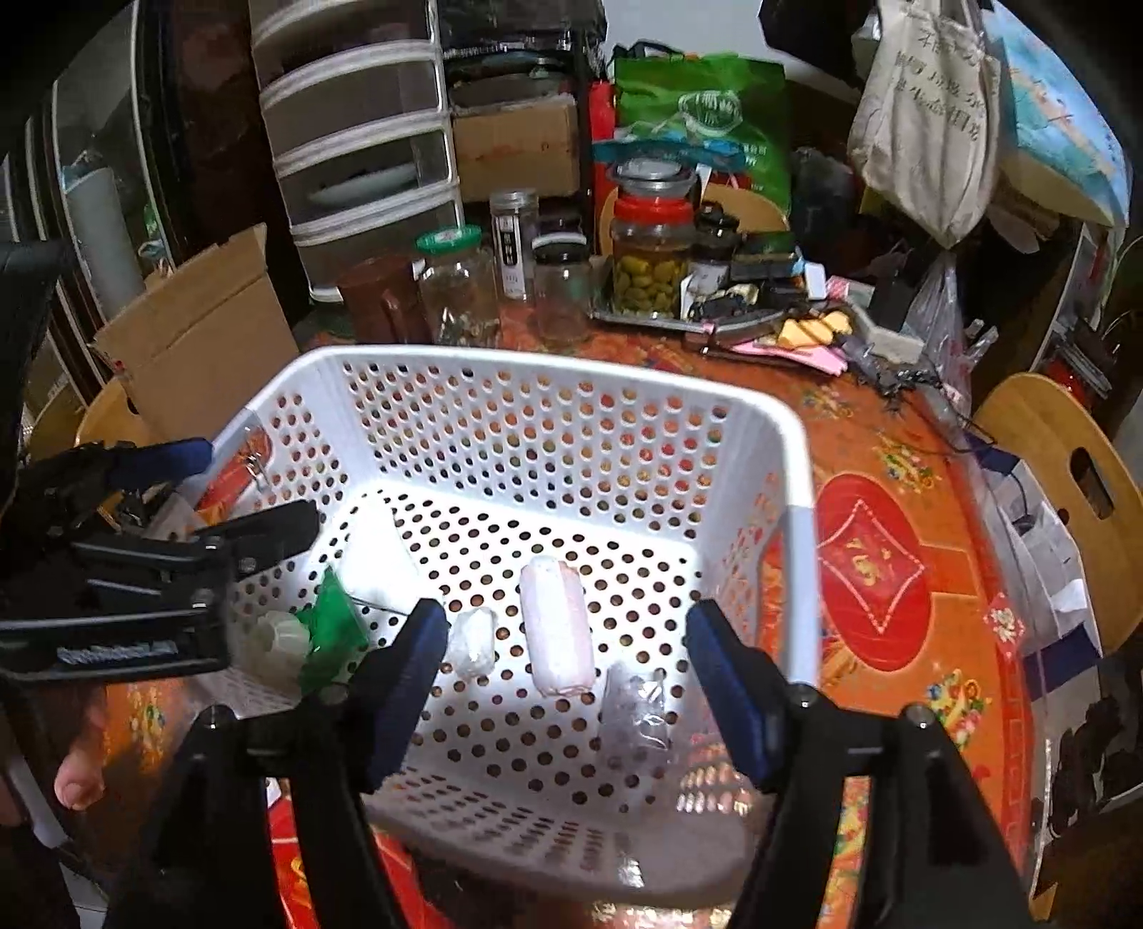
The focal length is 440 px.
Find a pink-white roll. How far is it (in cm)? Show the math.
Position in the image: (554, 628)
Opposite edges: (524, 630), (589, 620)
Apparent size = √((589 - 524)² + (630 - 620)²) = 66 px
True size ≈ 3.5 cm
Depth = focal length · true size / apparent size = 440 · 3.5 / 66 = 23.3 cm
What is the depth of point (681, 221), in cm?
39.2
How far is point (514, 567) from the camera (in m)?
0.273
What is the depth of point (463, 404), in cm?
26.0
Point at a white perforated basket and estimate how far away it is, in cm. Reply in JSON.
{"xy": [543, 364], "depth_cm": 22.3}
